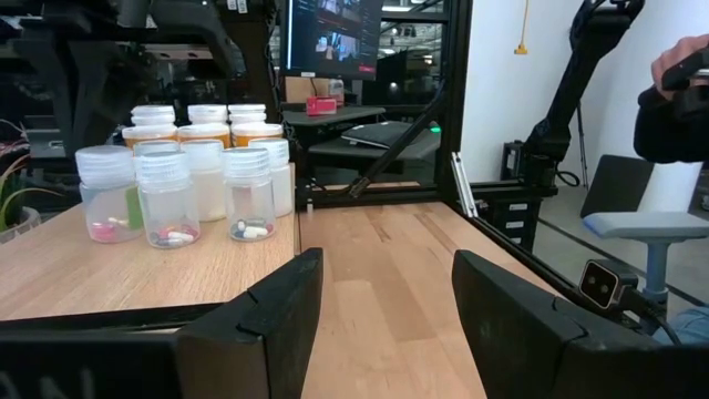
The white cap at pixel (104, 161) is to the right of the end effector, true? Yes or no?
No.
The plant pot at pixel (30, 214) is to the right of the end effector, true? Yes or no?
No.
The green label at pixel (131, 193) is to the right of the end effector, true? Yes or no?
No.
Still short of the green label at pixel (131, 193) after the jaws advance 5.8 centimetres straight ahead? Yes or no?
Yes.
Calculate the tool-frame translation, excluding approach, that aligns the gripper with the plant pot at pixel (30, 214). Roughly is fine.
Left by 35 centimetres; down by 8 centimetres.
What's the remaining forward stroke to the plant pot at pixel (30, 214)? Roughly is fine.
24 centimetres.
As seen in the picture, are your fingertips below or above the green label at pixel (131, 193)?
Below.
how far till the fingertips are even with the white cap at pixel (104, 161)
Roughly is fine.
12 centimetres.
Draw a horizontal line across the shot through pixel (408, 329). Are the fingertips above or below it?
Above.
